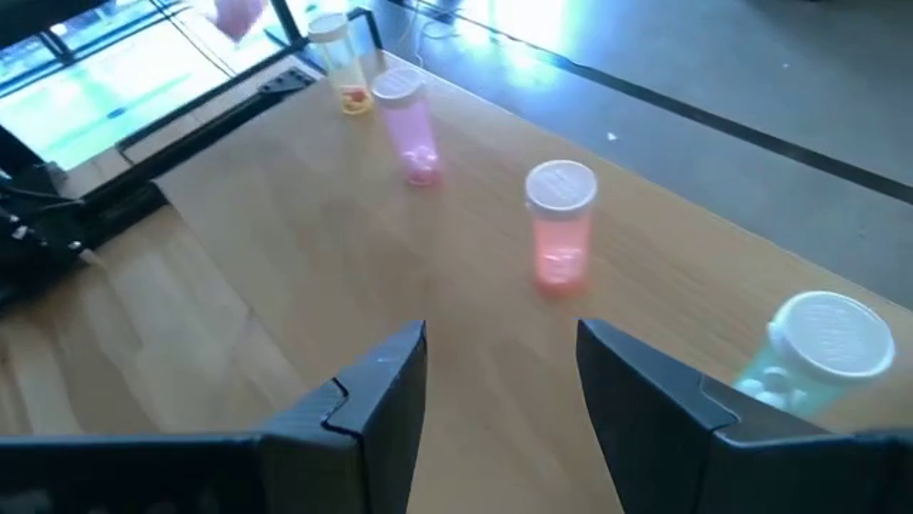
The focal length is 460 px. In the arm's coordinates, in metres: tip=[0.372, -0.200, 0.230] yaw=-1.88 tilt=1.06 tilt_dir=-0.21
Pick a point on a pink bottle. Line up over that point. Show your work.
Pink bottle: at (559, 179)
Where the gripper would land: (534, 451)
Offset right in the picture ~ 0.021 m
Offset up in the picture ~ 0.080 m
Picture right, in the arm's axes = (cos(yaw), sin(yaw)) = (cos(-1.88), sin(-1.88)) = (-0.304, -0.953)
Picture up, in the arm's axes = (-sin(yaw), cos(yaw)) = (0.953, -0.304)
Move = offset right * picture right + offset up * picture up = 0.021 * (-0.304, -0.953) + 0.080 * (0.953, -0.304) = (0.070, -0.044) m
New position = tip + move = (0.372, -0.200) + (0.070, -0.044) = (0.442, -0.244) m
Distance to move = sqrt(0.070**2 + (-0.044)**2) = 0.083 m
Lined up already (within 0.02 m)? 0.083 >= 0.02, so no
